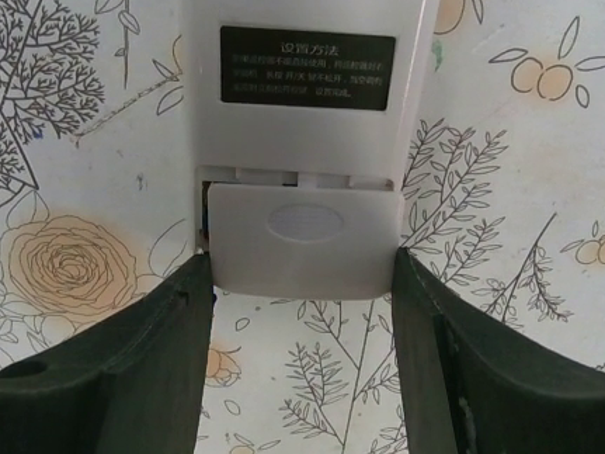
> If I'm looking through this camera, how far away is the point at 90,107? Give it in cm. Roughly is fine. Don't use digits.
fourteen centimetres
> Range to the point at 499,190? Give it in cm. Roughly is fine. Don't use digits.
sixteen centimetres
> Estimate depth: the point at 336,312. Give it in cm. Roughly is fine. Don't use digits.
eighteen centimetres
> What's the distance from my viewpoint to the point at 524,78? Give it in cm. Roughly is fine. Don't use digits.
fourteen centimetres
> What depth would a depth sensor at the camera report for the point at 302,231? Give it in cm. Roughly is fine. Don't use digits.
fourteen centimetres
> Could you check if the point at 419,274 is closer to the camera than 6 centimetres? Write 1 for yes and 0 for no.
0
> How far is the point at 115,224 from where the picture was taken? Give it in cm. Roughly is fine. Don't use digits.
sixteen centimetres
